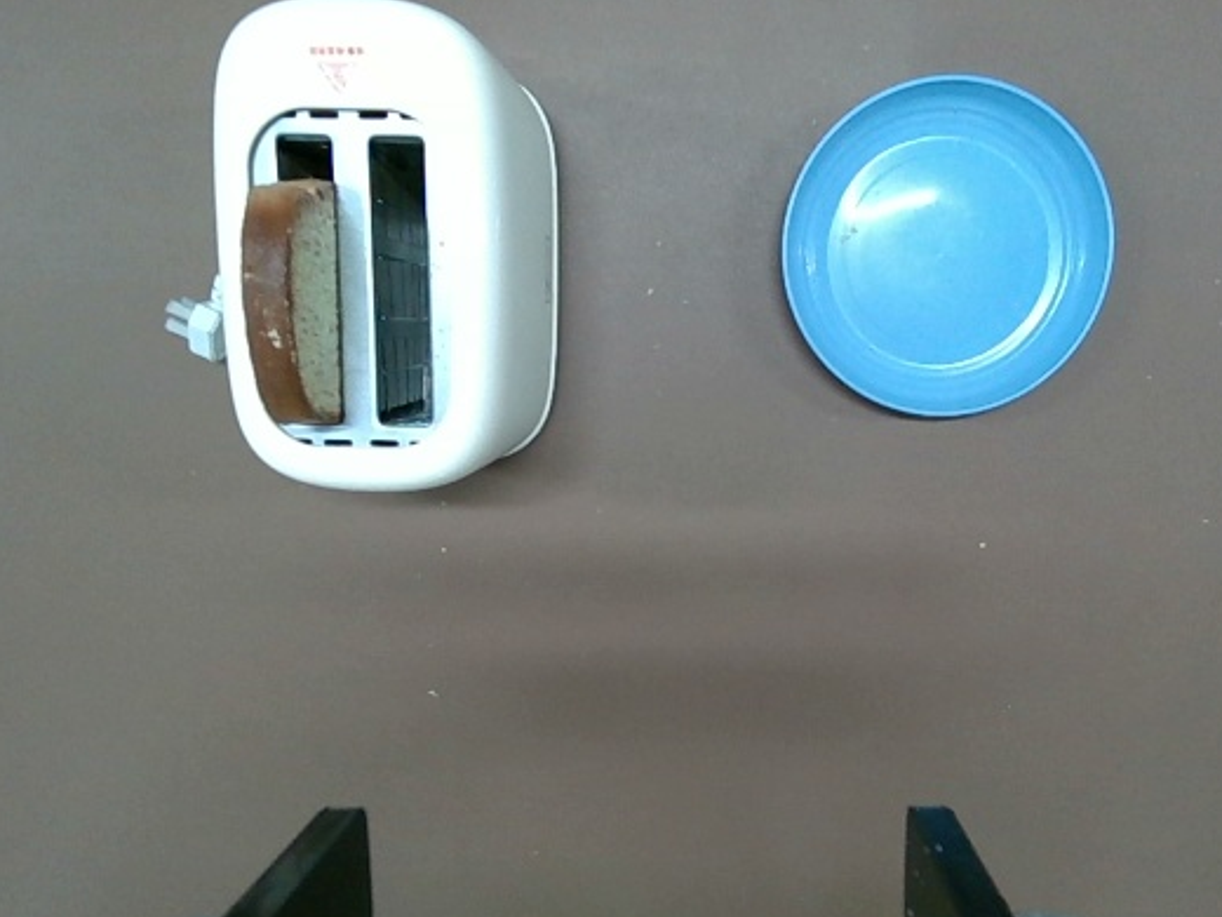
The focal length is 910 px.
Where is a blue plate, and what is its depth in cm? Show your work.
Position in the image: (950, 224)
Endpoints: (948, 76), (948, 415)
Size in pixels = 415 − 76 = 339 px
True size ≈ 19.8 cm
Distance from the camera = focal length × true size / size in pixels = 910 × 19.8 / 339 = 53.2 cm
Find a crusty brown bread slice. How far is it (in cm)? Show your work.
Position in the image: (292, 283)
Endpoints: (288, 182), (294, 422)
Size in pixels = √((294 − 288)² + (422 − 182)²) = 240 px
True size ≈ 9.8 cm
Distance from the camera = focal length × true size / size in pixels = 910 × 9.8 / 240 = 37.2 cm
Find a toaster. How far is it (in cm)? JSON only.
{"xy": [365, 95], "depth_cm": 39.7}
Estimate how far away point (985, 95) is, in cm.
52.9
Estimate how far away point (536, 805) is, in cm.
62.9
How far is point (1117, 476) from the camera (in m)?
0.588
